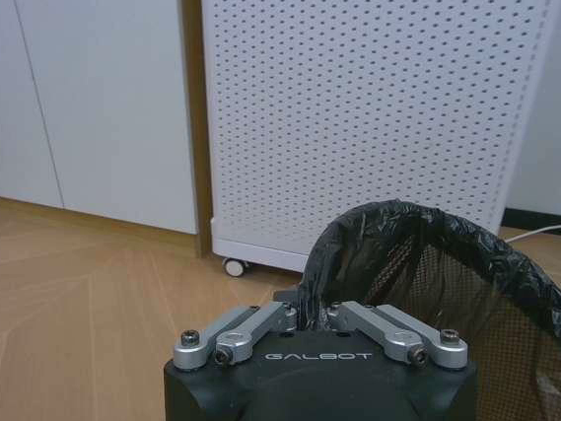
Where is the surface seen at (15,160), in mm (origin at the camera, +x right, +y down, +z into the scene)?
(-691, -131, 1016)

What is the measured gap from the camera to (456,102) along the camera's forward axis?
594 millimetres

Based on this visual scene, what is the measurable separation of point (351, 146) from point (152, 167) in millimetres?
458

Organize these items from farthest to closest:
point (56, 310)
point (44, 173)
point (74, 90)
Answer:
point (44, 173) > point (74, 90) > point (56, 310)

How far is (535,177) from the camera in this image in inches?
42.32

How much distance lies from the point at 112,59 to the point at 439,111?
645 millimetres

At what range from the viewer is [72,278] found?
34.62 inches

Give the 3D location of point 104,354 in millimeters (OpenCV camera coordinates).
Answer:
(-306, 250, 678)

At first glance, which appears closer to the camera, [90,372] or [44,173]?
[90,372]

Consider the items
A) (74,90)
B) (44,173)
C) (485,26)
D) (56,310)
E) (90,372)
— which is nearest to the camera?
(485,26)

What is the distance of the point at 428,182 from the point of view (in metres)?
0.657

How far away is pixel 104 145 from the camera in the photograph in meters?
0.899

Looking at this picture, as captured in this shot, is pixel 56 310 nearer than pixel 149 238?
Yes

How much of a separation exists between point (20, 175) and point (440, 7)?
3.474ft

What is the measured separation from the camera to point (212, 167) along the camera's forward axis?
792 mm

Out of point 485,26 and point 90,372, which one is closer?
point 485,26

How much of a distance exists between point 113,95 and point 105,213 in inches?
12.06

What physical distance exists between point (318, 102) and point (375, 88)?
0.096m

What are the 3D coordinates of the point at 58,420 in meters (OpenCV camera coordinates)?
(-0.320, 0.303, 0.564)

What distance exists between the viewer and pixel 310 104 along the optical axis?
67.1cm

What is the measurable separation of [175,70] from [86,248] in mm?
524

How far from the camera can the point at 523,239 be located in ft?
3.551

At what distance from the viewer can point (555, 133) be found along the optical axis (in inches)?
40.04
